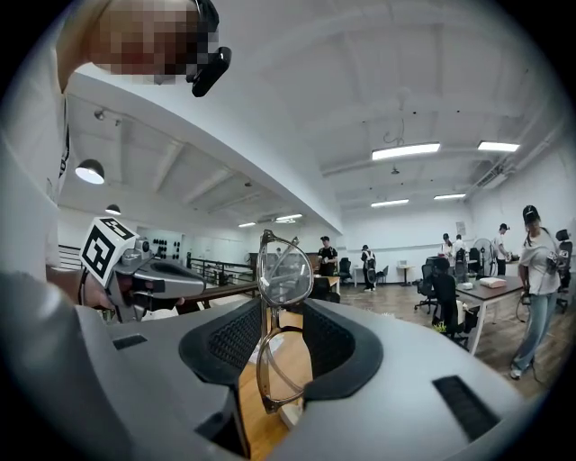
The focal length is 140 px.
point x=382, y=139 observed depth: 2.24 meters
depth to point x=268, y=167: 1.49 meters
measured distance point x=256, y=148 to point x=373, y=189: 4.44 meters
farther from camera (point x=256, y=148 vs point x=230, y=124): point x=256, y=148
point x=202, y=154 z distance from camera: 2.82 meters
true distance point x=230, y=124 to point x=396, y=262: 6.19 meters
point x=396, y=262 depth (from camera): 4.36 meters
